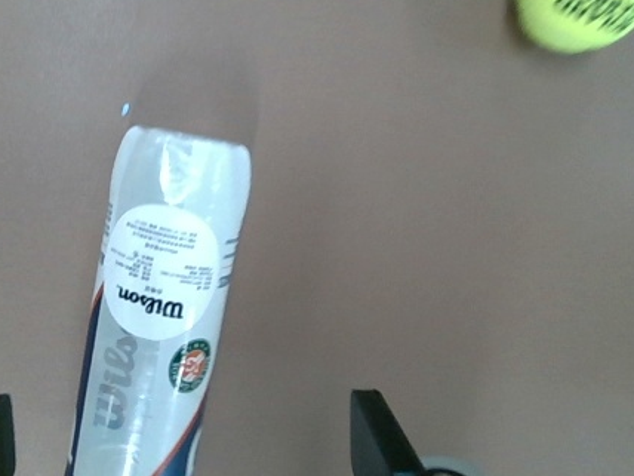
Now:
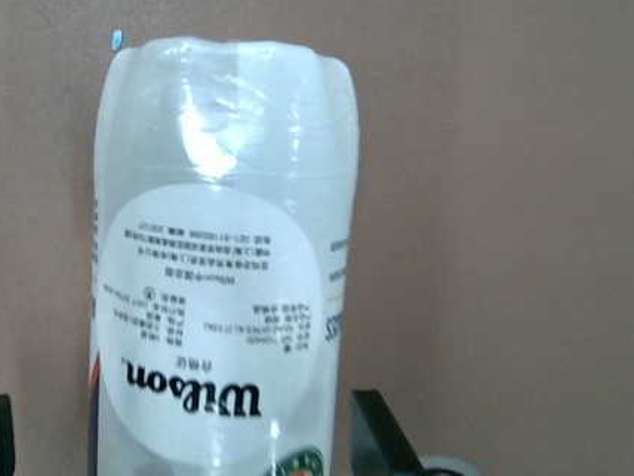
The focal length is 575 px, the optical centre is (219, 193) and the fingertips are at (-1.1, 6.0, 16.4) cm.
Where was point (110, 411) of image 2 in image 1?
[106, 311]
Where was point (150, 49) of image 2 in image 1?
[151, 135]
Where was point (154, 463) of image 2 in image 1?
[127, 337]
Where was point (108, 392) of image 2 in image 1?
[107, 301]
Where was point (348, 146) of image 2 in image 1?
[241, 194]
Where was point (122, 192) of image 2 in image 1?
[127, 204]
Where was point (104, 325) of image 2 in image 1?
[108, 268]
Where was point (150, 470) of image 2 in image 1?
[124, 341]
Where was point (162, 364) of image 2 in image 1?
[138, 289]
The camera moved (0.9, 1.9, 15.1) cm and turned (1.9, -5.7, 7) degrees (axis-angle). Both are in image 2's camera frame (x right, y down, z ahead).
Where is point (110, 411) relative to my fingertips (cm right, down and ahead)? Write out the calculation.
Same point in image 1: (106, 311)
Lens distortion: small
Corrected for the turn = (106, 311) rotated by (-1.9, 5.7, -7) degrees = (180, 339)
Parallax in y = 339 − 411 = -72 px
Pixels from centre = 339 − 193 = 146 px
Depth = (focal length × move down − pixels from centre × move ahead) / parallax = (575 × 1.9 − 146 × 15.1) / (-72) = (1092.5 − 2204.6) / (-72) = -1112.1 / (-72) = 15.4 cm
Right of the camera = (x − centre x) × depth / focal length = (110 − 219) × 15.4 / 575 = -2.9 cm
Down from the camera = (y − centre y) × depth / focal length = (411 − 193) × 15.4 / 575 = 5.8 cm
Offset = (right, down, depth) − fingertips = (-2.9, 5.8, 15.4) − (-1.1, 6.0, 16.4) = (-1.8, -0.2, -1.0) cm
Between the fingers? yes
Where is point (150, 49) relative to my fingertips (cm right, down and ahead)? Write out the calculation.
Same point in image 1: (151, 135)
Lens distortion: small
Corrected for the turn = (151, 135) rotated by (-1.9, 5.7, -7) degrees = (203, 160)
Parallax in y = 160 − 49 = 111 px
Pixels from centre = 160 − 193 = -33 px
Depth = (focal length × move down − pixels from centre × move ahead) / parallax = (575 × 1.9 − (-33) × 15.1) / 111 = (1092.5 − (-498.3)) / 111 = 1590.8 / 111 = 14.3 cm
Right of the camera = (x − centre x) × depth / focal length = (150 − 219) × 14.3 / 575 = -1.7 cm
Down from the camera = (y − centre y) × depth / focal length = (49 − 193) × 14.3 / 575 = -3.6 cm
Offset = (right, down, depth) − fingertips = (-1.7, -3.6, 14.3) − (-1.1, 6.0, 16.4) = (-0.6, -9.6, -2.1) cm
Between the fingers? no
